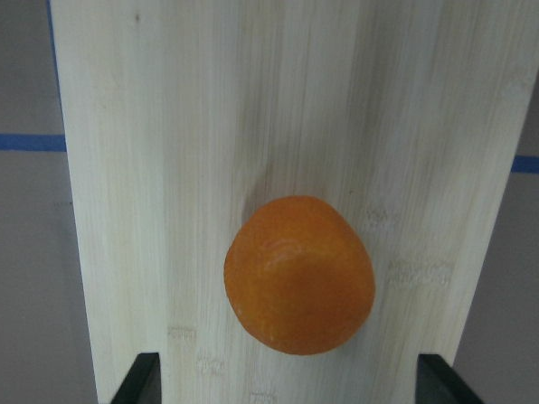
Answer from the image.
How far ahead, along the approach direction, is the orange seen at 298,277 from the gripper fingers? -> ~2.7 centimeters
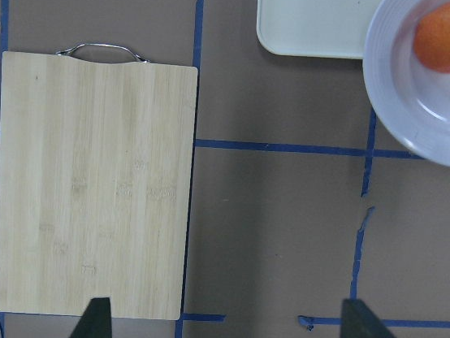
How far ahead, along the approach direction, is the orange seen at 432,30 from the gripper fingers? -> ~28.6 centimeters
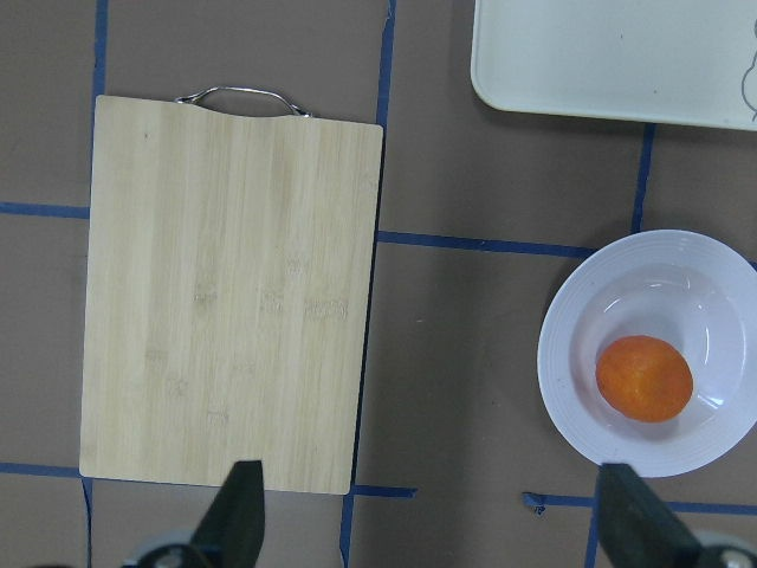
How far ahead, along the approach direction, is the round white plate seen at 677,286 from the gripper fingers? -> ~34.1 centimeters
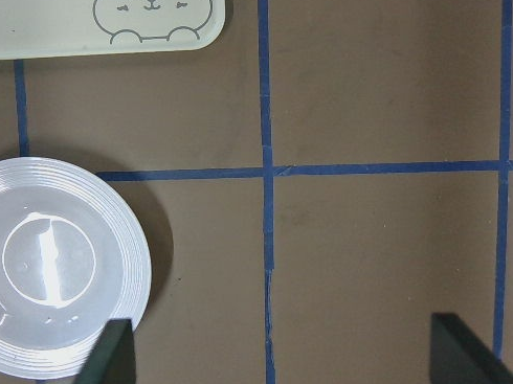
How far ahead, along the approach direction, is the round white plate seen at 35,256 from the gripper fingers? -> ~33.1 centimeters
